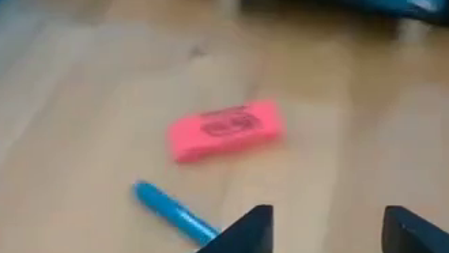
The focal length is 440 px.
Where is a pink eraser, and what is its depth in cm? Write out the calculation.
Pixel: (212, 132)
Edge pixels: (170, 143), (277, 117)
Size in the image = sqrt((277 - 170)^2 + (143 - 117)^2) = 110 px
True size ≈ 5.0 cm
Distance = focal length * true size / size in the image = 440 * 5.0 / 110 = 20.0 cm
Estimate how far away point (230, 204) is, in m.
0.182
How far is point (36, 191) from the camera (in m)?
0.180
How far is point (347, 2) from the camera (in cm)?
22.8
